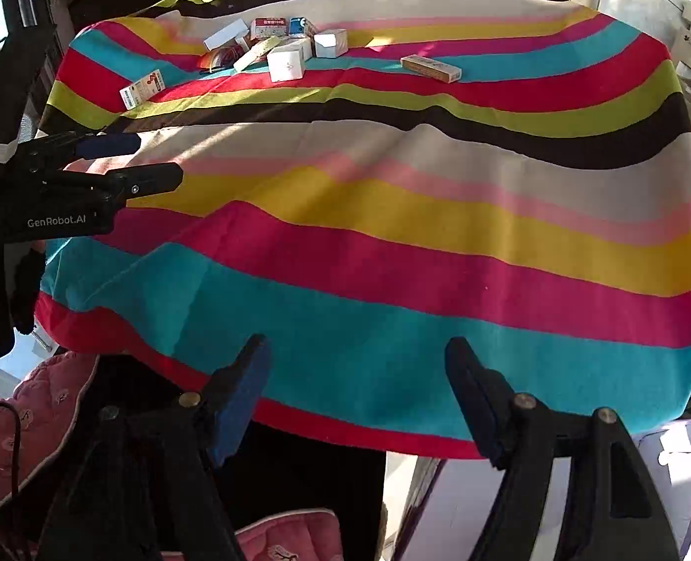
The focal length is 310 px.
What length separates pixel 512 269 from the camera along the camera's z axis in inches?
6.80

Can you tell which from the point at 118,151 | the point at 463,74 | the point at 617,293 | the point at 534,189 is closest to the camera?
the point at 118,151

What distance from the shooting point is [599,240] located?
0.592 feet

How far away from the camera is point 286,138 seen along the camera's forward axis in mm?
256

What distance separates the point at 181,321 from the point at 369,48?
50.0 centimetres

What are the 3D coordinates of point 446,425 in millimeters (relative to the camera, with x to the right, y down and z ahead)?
(49, 73, 133)

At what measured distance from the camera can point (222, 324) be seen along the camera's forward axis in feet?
0.536

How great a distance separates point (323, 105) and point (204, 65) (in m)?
0.298

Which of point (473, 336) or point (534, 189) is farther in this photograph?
point (534, 189)

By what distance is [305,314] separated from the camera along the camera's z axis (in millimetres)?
166

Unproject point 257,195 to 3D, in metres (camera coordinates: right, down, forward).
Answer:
(-0.066, -0.062, 0.212)

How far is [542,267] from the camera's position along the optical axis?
0.566 ft

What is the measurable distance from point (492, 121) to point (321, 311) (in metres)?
0.271

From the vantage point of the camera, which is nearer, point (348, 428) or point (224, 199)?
point (348, 428)

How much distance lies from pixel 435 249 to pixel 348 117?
0.571 feet

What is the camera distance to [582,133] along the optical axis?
0.233m

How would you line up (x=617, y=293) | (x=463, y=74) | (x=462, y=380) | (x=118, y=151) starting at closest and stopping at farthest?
(x=462, y=380)
(x=118, y=151)
(x=617, y=293)
(x=463, y=74)

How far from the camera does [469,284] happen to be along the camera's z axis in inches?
6.67

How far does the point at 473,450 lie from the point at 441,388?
0.038 meters

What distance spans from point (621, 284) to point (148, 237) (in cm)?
36.6

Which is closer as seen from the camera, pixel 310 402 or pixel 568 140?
pixel 310 402

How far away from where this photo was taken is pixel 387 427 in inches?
5.35

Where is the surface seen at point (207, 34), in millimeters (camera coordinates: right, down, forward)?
(-308, -517, 440)
